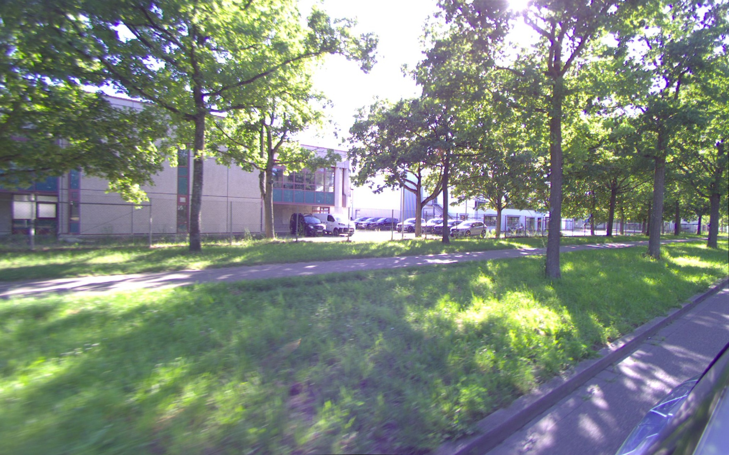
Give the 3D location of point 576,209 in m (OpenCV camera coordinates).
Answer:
(23.84, -1.42, 41.51)

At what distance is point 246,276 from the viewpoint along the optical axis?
7.83 m

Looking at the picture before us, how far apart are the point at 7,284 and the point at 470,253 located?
13242 mm

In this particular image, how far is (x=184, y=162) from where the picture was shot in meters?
24.2

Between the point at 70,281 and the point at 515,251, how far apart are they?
48.6 feet

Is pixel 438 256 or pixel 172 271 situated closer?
pixel 172 271

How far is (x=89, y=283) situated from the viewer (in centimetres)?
686

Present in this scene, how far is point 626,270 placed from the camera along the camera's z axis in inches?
405

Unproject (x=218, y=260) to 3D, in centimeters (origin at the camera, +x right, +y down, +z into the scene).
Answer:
(-358, 91, 955)

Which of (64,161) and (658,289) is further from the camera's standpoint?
(64,161)

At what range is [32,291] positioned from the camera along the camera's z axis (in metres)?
6.10

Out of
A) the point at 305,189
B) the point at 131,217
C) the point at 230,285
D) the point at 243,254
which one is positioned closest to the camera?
the point at 230,285

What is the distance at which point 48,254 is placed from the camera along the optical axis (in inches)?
382

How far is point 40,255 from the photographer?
31.7ft

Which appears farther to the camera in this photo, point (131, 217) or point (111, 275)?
point (131, 217)

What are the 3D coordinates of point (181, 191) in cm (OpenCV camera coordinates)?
(-1140, -197, 2415)

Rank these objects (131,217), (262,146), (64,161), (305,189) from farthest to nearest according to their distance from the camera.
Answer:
(305,189) → (131,217) → (262,146) → (64,161)

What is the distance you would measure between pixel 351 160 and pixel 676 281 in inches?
639

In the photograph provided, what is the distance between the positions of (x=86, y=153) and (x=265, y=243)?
687 cm

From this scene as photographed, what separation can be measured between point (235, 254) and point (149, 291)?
16.8 ft

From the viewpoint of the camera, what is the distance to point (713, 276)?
9680mm

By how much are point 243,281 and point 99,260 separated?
15.7ft

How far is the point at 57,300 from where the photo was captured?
4.92 m
